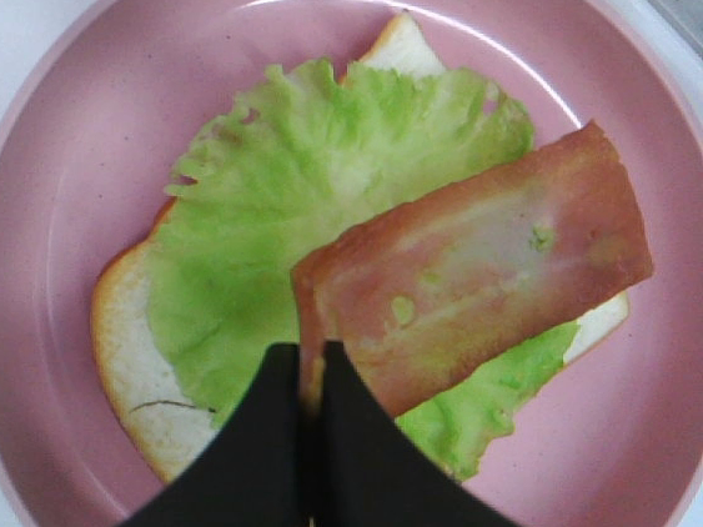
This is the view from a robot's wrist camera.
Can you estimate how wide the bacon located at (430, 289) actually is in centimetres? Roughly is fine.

4 centimetres

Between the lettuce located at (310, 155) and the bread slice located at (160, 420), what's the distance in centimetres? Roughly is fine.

8 centimetres

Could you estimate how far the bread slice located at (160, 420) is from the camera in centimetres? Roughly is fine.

16 centimetres

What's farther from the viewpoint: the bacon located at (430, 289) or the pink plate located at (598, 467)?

The pink plate

